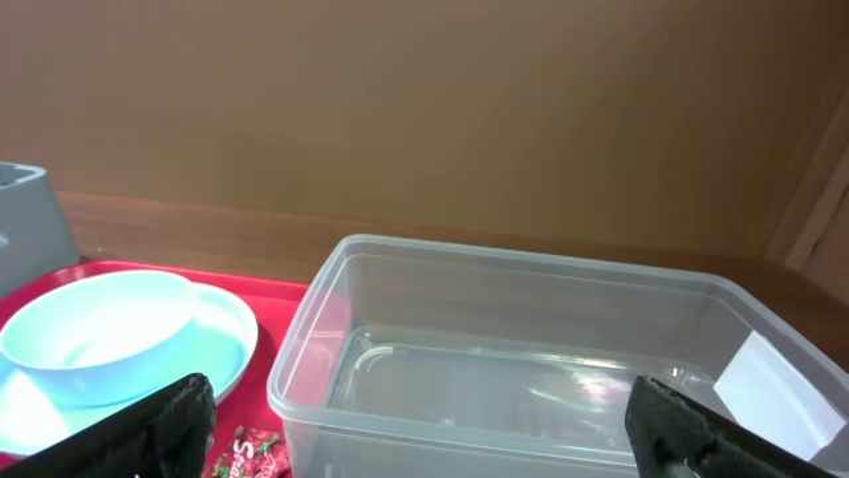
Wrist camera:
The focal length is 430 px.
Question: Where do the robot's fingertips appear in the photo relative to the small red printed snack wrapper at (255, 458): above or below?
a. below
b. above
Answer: b

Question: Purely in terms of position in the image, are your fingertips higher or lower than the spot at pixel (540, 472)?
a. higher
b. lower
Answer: a

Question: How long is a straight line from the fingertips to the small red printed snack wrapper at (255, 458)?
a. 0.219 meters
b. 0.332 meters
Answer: a

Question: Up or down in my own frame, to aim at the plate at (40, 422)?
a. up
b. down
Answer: b

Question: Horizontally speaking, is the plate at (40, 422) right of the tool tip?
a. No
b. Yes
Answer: a

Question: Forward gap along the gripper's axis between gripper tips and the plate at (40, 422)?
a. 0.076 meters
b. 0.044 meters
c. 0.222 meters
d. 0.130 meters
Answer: d

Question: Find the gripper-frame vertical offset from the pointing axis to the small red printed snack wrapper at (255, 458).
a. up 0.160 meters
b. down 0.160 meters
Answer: b

